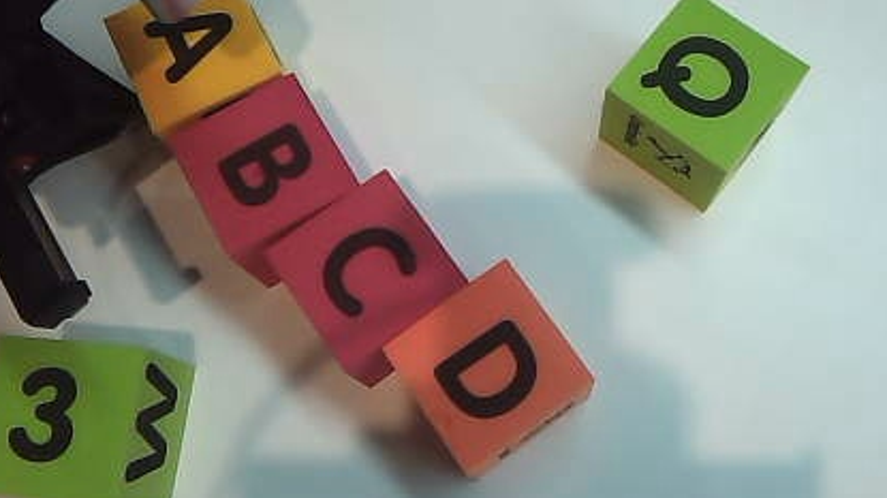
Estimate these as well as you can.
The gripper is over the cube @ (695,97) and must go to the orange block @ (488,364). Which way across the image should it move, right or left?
left
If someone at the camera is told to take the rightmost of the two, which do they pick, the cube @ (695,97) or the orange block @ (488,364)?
the cube
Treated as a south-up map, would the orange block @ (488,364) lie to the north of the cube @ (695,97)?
yes
